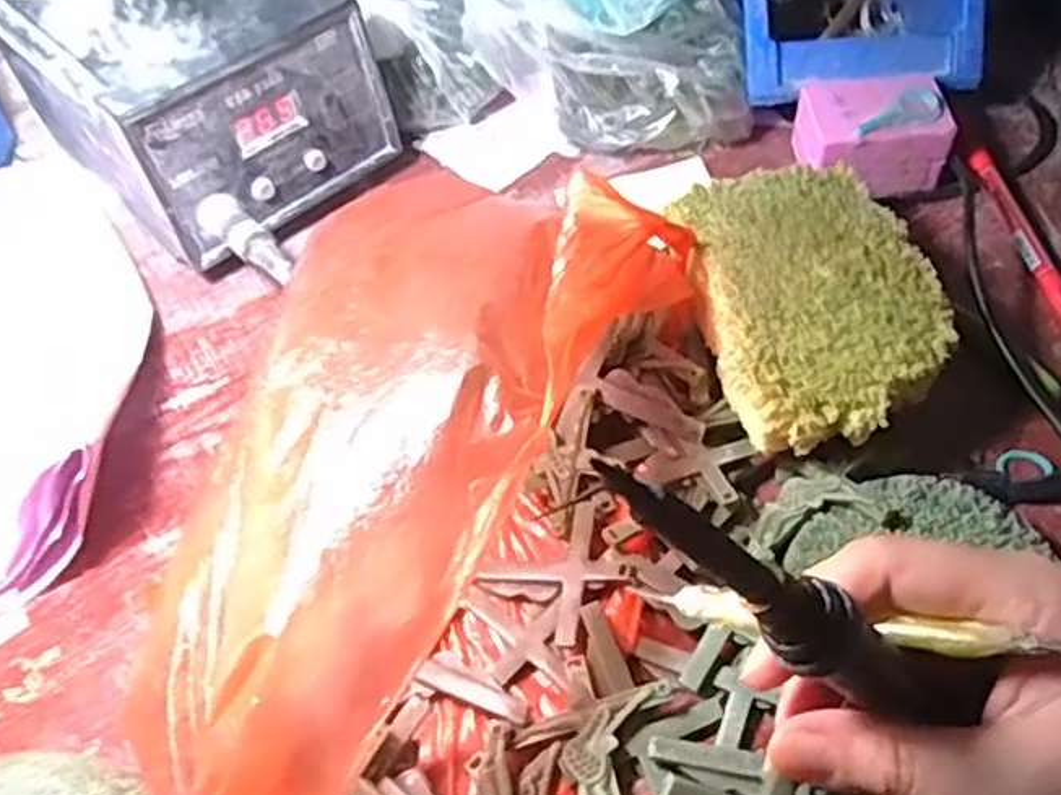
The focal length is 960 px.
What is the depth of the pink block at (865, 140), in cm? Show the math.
Edge pixels: (791, 136), (955, 136)
Actual size ≈ 8.3 cm
Size in the image = 955 − 791 = 164 px
Distance = focal length × actual size / size in the image = 960 × 8.3 / 164 = 48.6 cm
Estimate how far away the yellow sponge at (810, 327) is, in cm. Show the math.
Edge pixels: (767, 168), (857, 445)
Actual size ≈ 11.9 cm
Size in the image = √((857 − 767)² + (445 − 168)²) = 291 px
Distance = focal length × actual size / size in the image = 960 × 11.9 / 291 = 39.3 cm
